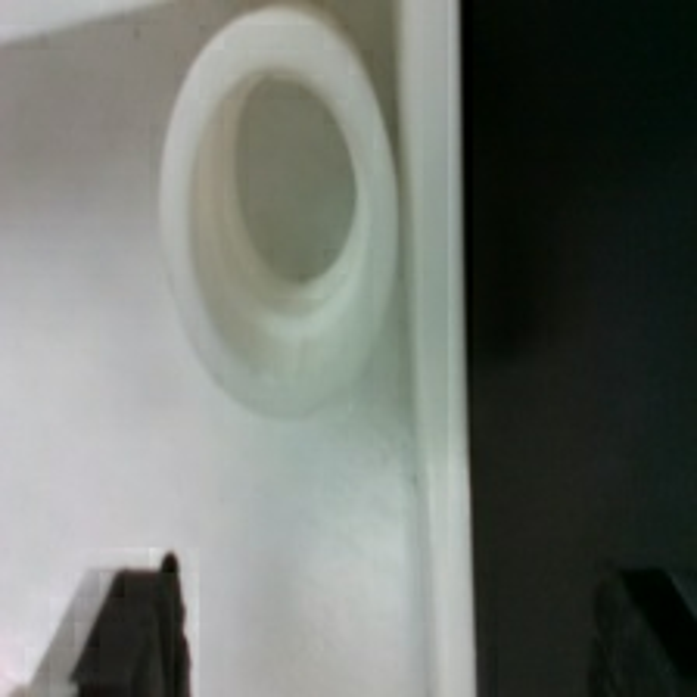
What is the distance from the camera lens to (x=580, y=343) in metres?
0.105

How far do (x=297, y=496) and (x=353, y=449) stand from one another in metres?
0.014

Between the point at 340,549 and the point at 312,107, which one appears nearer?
the point at 312,107

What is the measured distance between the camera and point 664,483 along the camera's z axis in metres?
0.113

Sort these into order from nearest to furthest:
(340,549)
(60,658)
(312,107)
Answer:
(60,658), (312,107), (340,549)

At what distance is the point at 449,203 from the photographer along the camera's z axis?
7.2 centimetres

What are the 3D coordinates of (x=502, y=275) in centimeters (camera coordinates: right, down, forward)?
(3.1, -0.8, 10.1)

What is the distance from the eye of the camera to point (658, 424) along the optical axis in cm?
11.0

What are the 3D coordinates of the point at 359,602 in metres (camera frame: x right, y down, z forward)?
(0.001, 0.034, 0.115)

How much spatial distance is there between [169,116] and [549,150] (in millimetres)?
72

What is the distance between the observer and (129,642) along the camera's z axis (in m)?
0.068

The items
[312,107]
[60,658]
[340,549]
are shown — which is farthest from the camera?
[340,549]

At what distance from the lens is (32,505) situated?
107 mm

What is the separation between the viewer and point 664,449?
0.365 feet

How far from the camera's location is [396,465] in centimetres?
10.8

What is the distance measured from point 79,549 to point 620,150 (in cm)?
12.3

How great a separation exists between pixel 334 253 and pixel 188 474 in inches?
1.67

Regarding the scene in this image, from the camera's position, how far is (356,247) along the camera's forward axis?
0.096 m

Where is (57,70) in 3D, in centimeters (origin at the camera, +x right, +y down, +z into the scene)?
(-5.3, -2.7, 8.8)

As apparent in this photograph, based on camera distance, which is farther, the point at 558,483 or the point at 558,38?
the point at 558,483

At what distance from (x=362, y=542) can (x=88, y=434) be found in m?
0.060

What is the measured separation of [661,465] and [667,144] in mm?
42

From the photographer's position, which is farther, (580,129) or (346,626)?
(346,626)
